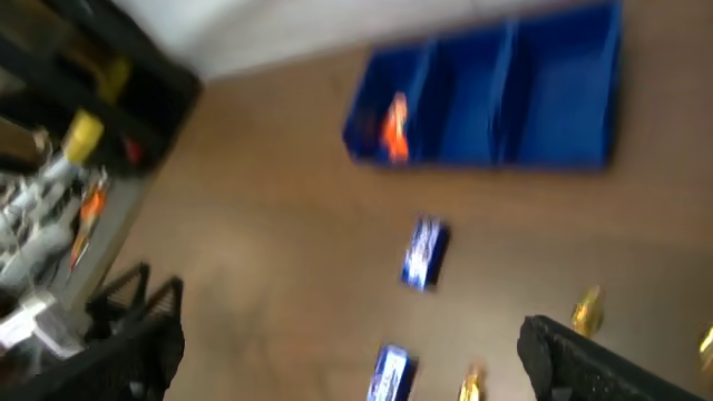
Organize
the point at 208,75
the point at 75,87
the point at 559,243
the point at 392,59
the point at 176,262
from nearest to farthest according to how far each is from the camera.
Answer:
the point at 559,243 → the point at 392,59 → the point at 176,262 → the point at 75,87 → the point at 208,75

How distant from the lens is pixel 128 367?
2.90 inches

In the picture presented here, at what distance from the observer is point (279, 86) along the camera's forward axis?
812 millimetres

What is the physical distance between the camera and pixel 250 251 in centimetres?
62.5

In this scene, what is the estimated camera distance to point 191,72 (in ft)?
3.389

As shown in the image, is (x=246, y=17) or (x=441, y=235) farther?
(x=246, y=17)

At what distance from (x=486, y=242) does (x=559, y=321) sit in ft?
0.346

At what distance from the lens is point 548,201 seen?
38.7 cm

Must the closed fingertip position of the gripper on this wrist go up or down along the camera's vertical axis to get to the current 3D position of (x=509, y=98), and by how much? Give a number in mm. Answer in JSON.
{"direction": "up", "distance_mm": 144}

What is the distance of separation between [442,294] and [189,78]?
3.089 ft

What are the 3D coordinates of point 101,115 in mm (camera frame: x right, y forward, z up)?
(-610, 874, 214)

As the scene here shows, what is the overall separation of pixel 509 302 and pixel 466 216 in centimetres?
11.0

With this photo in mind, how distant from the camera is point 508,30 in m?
0.410

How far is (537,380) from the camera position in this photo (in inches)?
3.58

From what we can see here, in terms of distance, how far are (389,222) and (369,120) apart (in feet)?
0.481

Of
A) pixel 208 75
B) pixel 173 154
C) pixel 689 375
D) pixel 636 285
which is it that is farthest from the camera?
pixel 208 75

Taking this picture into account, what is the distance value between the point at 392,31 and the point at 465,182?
0.341 meters

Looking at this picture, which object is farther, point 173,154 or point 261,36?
point 173,154

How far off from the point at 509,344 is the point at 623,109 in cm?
27.5

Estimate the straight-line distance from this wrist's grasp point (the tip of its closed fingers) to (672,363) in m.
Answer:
0.323

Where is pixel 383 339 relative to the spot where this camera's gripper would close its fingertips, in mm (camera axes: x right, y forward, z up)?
(34, 324, -127)

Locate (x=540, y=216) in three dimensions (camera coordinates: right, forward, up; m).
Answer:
(0.197, 0.385, -0.013)

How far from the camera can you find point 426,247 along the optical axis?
41.5 centimetres

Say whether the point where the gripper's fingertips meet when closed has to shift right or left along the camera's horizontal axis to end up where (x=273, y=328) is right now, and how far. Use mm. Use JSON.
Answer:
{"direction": "left", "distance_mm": 117}

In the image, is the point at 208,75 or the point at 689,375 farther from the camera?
the point at 208,75

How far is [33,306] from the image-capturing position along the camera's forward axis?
1.130ft

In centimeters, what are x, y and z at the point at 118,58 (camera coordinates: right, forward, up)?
(-60.5, 92.9, 37.4)
